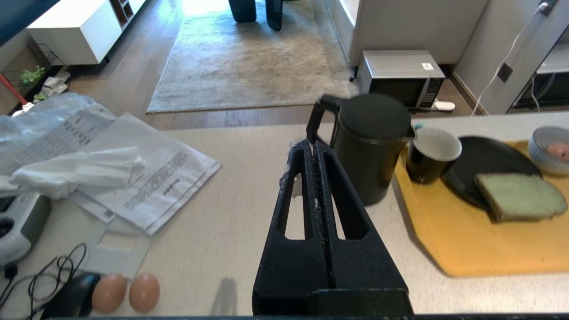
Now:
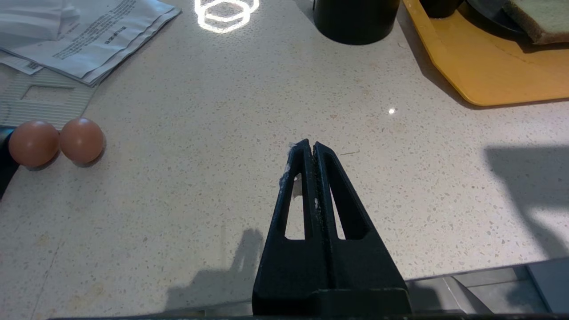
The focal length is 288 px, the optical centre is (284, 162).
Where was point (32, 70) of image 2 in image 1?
[108, 218]
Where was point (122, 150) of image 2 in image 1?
[172, 298]
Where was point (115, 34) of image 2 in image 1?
[171, 185]
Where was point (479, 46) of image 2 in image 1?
[455, 214]
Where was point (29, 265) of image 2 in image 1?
out of view
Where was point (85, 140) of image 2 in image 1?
[147, 293]
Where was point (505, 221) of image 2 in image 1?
out of view
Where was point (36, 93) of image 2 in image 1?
[108, 237]
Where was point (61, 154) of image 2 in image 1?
[125, 298]
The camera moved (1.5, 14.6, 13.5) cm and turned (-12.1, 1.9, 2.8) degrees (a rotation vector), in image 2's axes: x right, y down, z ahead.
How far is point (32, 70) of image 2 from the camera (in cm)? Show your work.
In image 1: (108, 218)
Lens distortion: small
With the camera's turn undone = (108, 218) rotated by (12.1, -1.9, -2.8) degrees = (100, 166)
Shift in y = 166 - 70 = 96 px
Pixels from centre = 166 - 162 = 4 px
Depth = (focal length × move down - pixels from centre × move ahead) / shift = (288 × 14.6 - 4 × 13.5) / 96 = (4204.8 - 54) / 96 = 4150.8 / 96 = 43.2 cm
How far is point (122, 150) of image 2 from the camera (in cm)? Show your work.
In image 1: (172, 298)
Lens distortion: small
With the camera's turn undone = (172, 298) rotated by (12.1, -1.9, -2.8) degrees = (175, 236)
Shift in y = 236 - 150 = 86 px
Pixels from centre = 236 - 162 = 74 px
Depth = (focal length × move down - pixels from centre × move ahead) / shift = (288 × 14.6 - 74 × 13.5) / 86 = (4204.8 - 999) / 86 = 3205.8 / 86 = 37.3 cm
